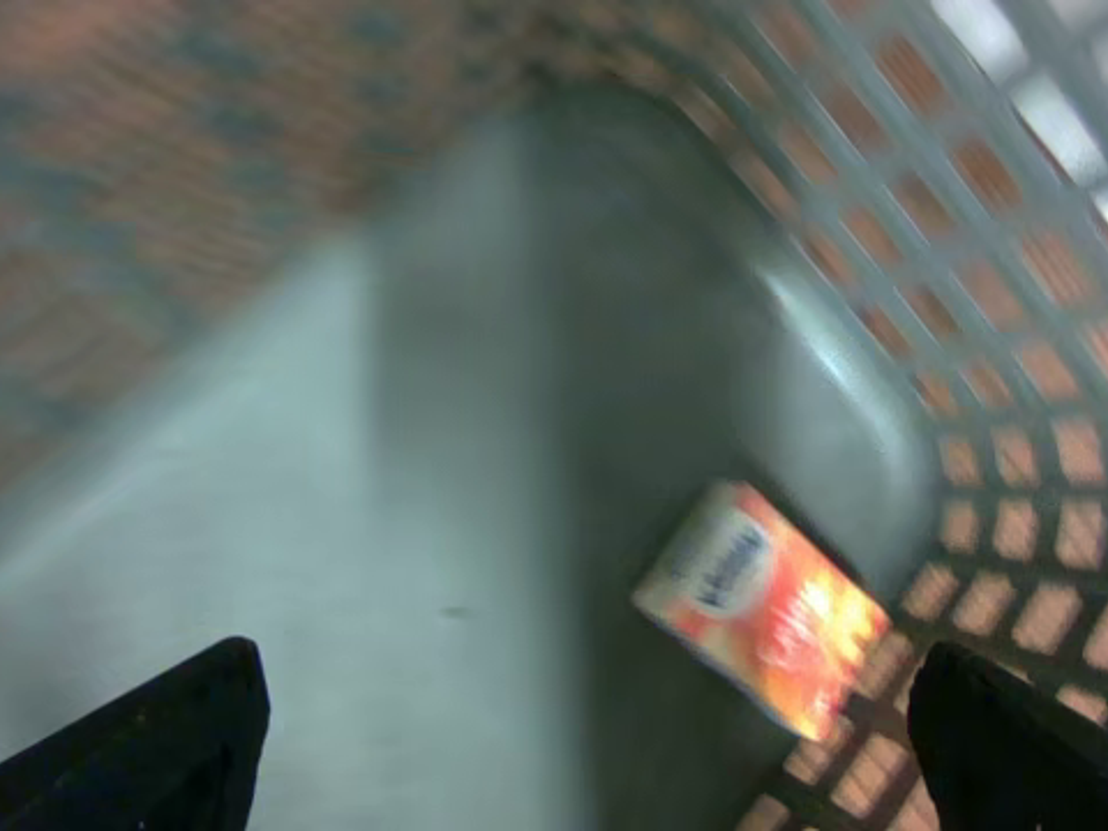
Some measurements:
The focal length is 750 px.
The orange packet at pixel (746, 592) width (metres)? Around 0.053 metres.
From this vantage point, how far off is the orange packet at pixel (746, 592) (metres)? Around 0.245 metres.
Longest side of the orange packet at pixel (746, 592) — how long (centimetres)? Around 7.6 centimetres.
